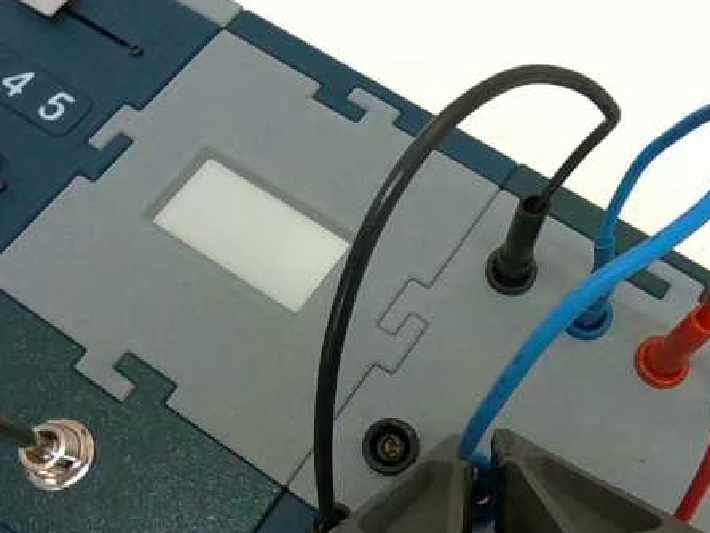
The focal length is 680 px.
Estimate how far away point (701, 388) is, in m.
0.17
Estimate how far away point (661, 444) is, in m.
0.17
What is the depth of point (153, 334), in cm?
17.1
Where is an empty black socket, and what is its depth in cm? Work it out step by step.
Position in the image: (390, 444)
Edge pixels: (362, 446), (418, 446)
Size in pixels = 418 − 362 = 56 px
True size ≈ 1.3 cm
Distance = focal length × true size ÷ size in pixels = 680 × 1.3 ÷ 56 = 15.8 cm
